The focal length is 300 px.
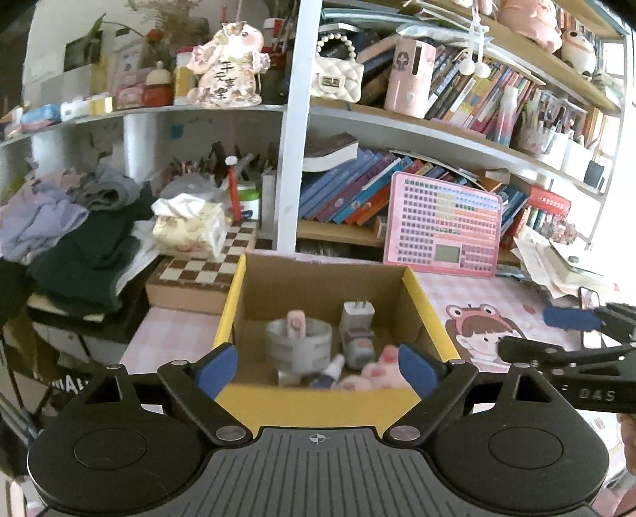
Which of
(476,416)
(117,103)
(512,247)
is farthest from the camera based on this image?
(512,247)

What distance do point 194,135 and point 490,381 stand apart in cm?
93.2

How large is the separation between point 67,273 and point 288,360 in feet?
1.310

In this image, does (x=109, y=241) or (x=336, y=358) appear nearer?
(x=336, y=358)

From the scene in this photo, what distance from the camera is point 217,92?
1.507ft

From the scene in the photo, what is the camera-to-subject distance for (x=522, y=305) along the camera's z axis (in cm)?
59.0

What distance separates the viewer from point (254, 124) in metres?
0.765

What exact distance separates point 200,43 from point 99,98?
0.954 ft

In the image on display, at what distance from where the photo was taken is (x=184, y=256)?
1.557ft

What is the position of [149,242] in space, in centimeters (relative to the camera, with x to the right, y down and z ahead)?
(-31.7, -5.9, 48.8)

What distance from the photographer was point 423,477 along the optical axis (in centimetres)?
4.5

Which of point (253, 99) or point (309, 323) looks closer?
point (309, 323)

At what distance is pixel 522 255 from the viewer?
639 mm

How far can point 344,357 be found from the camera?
1.231 feet

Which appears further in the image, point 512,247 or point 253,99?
point 512,247

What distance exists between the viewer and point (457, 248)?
657 mm

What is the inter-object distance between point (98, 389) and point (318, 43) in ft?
2.042

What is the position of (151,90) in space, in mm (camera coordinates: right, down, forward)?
(-376, -411, 491)

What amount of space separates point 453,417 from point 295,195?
1.858 ft

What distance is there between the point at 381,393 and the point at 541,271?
0.622 meters

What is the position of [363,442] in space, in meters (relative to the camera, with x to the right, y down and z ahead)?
(0.010, 0.037, 0.057)

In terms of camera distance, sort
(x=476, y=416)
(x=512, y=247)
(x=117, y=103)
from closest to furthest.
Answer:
(x=476, y=416) → (x=117, y=103) → (x=512, y=247)

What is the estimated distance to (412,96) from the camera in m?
0.477
